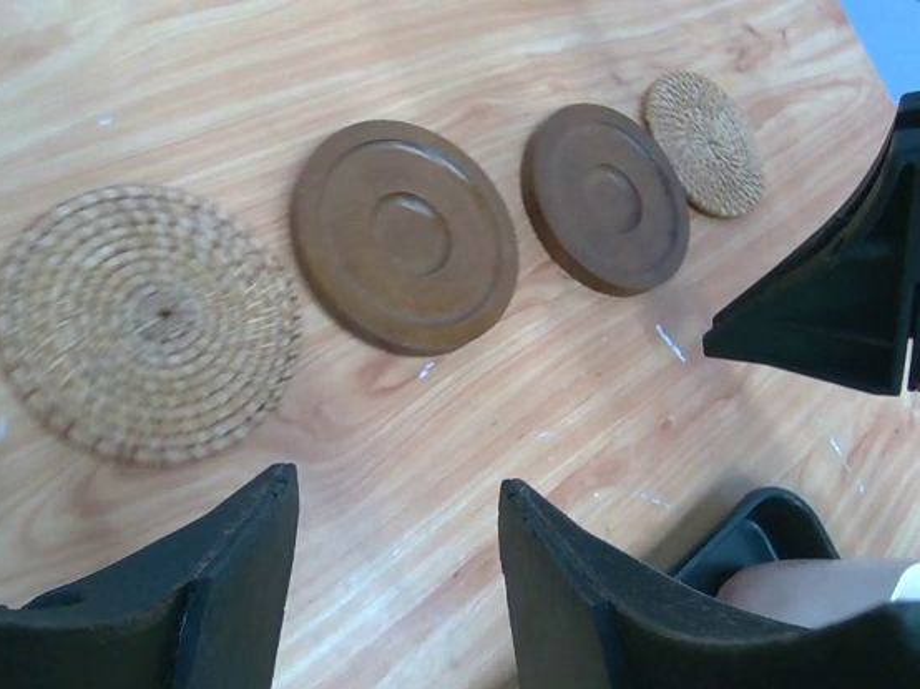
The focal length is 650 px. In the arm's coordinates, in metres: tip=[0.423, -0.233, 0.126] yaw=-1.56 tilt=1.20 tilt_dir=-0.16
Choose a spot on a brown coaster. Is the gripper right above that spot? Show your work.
Brown coaster: pixel (406, 244)
Spot straight below the gripper: (282, 526)
Offset right in the picture: about 0.044 m
Offset up in the picture: about 0.126 m
Picture right, in the arm's axes = (cos(yaw), sin(yaw)) = (cos(-1.56), sin(-1.56)) = (0.011, -1.000)
Picture up, in the arm's axes = (-sin(yaw), cos(yaw)) = (1.000, 0.011)
Move = offset right * picture right + offset up * picture up = 0.044 * (0.011, -1.000) + 0.126 * (1.000, 0.011) = (0.126, -0.043) m
Goal = tip + move = (0.423, -0.233) + (0.126, -0.043) = (0.549, -0.276) m
Length of the move = sqrt(0.126^2 + (-0.043)^2) = 0.133 m
Lined up (within 0.02 m)? 0.133 >= 0.02, so no
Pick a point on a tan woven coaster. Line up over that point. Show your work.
Tan woven coaster: pixel (146, 322)
Spot straight below the gripper: (282, 526)
Offset right in the picture: about -0.057 m
Offset up in the picture: about 0.071 m
Picture right, in the arm's axes = (cos(yaw), sin(yaw)) = (cos(-1.56), sin(-1.56)) = (0.011, -1.000)
Picture up, in the arm's axes = (-sin(yaw), cos(yaw)) = (1.000, 0.011)
Move = offset right * picture right + offset up * picture up = -0.057 * (0.011, -1.000) + 0.071 * (1.000, 0.011) = (0.070, 0.058) m
Goal = tip + move = (0.423, -0.233) + (0.070, 0.058) = (0.493, -0.175) m
Length of the move = sqrt(0.070^2 + 0.058^2) = 0.091 m
Lined up already (within 0.02 m)? 0.091 >= 0.02, so no
